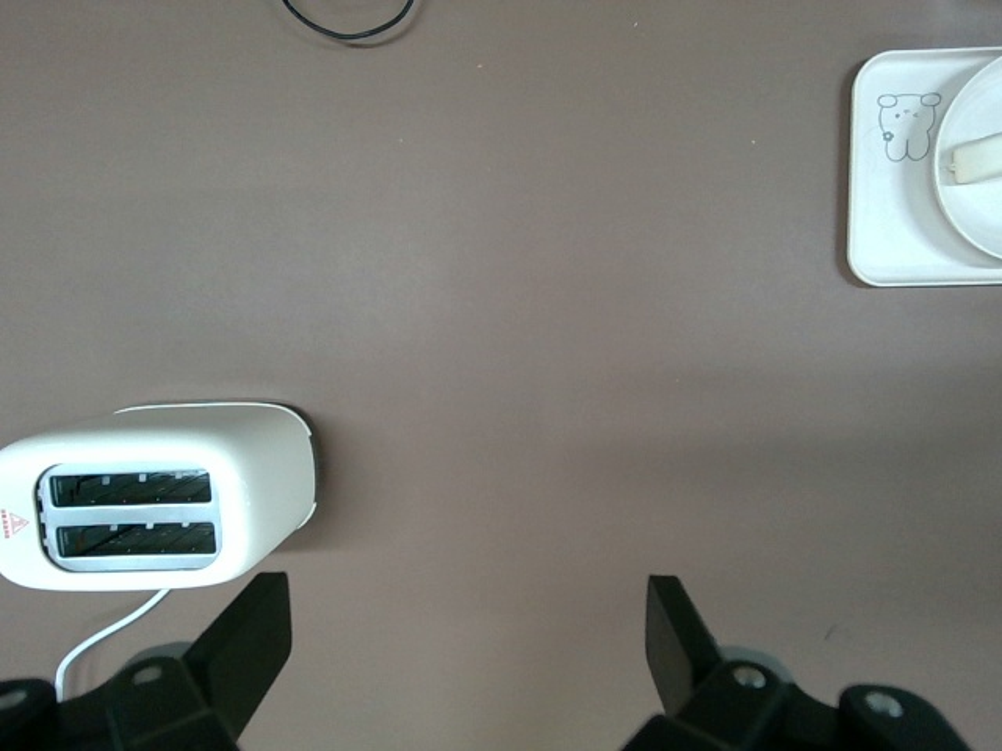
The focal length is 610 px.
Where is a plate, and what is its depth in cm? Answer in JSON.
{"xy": [973, 197], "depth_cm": 58.7}
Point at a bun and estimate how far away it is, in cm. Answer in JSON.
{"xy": [971, 152], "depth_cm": 57.9}
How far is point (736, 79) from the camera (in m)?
0.58
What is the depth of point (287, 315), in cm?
61.5
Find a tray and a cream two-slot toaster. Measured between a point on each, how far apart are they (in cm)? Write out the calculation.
Tray: at (893, 204), depth ~ 58.8 cm
Cream two-slot toaster: at (157, 493), depth ~ 52.1 cm
Difference in the image plane ~ 73.2 cm
Depth difference = 58.8 - 52.1 = 6.7 cm
Straight-line distance = sqrt(difference in the image plane**2 + depth difference**2) = sqrt(73.2**2 + 6.7**2) = 73.5 cm
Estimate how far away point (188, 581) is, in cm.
49.5
